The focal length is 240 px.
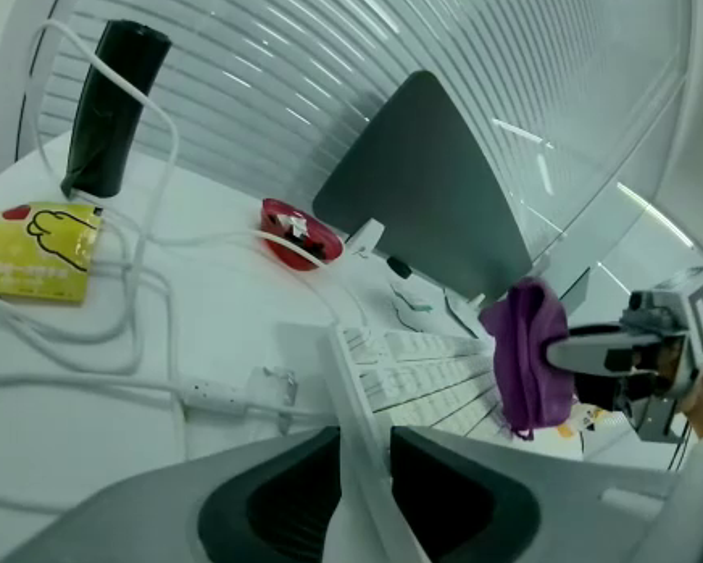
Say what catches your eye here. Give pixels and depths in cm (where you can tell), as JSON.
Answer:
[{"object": "white cable", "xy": [60, 379]}, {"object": "cloth", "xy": [528, 354], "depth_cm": 17.4}]

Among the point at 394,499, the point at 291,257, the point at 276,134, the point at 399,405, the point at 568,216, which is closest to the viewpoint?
the point at 394,499

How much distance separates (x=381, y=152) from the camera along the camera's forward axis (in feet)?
0.993

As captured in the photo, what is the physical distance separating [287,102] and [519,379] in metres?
0.393

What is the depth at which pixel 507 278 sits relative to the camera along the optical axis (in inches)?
28.88

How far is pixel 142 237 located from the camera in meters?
0.144

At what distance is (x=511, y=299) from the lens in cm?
18.9

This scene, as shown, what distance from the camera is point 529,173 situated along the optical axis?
0.515 m

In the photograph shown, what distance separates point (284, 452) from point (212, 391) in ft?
0.137

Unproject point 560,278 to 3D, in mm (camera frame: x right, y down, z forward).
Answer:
(1259, -53, 1195)

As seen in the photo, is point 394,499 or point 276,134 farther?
point 276,134

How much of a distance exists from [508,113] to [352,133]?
0.332 metres

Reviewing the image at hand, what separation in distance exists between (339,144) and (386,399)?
13.29 inches

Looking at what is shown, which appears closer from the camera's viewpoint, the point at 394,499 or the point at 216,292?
the point at 394,499

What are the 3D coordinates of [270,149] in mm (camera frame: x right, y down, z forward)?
(-107, -175, 298)

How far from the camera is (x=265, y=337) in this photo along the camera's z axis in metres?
0.151

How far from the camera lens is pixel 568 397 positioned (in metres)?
0.156

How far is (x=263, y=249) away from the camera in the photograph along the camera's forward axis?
22.9cm
